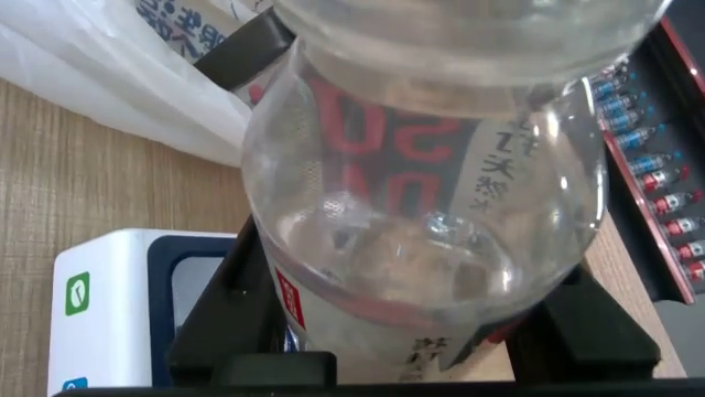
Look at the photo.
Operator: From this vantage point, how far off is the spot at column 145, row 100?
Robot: 20.8 cm
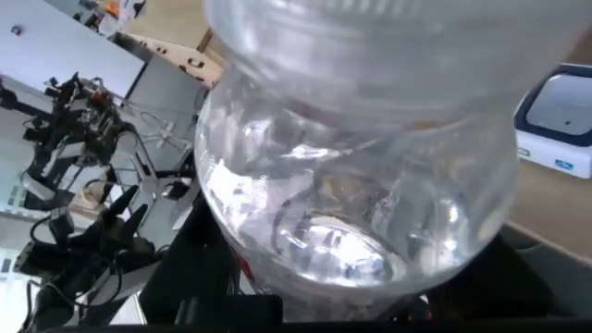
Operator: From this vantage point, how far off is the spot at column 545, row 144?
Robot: 35.3 cm
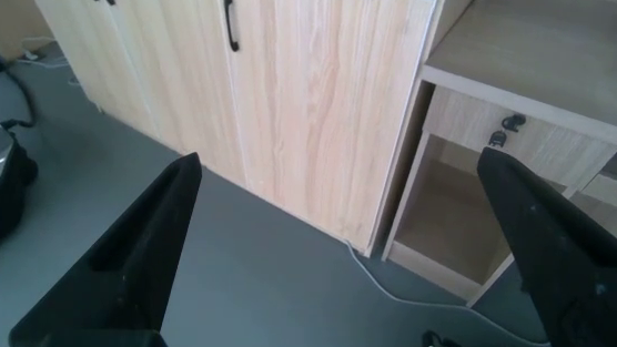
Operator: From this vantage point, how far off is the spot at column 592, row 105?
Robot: 56.2 cm
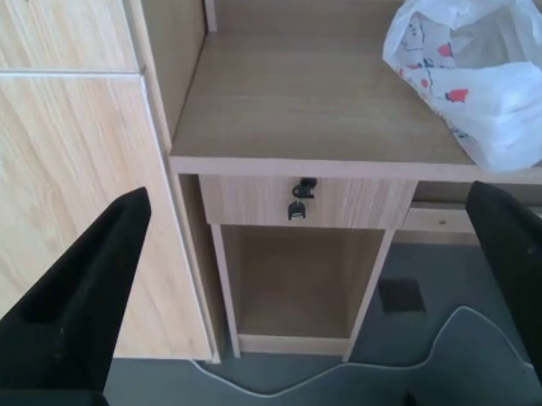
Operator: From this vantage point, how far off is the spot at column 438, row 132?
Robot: 54.8 cm
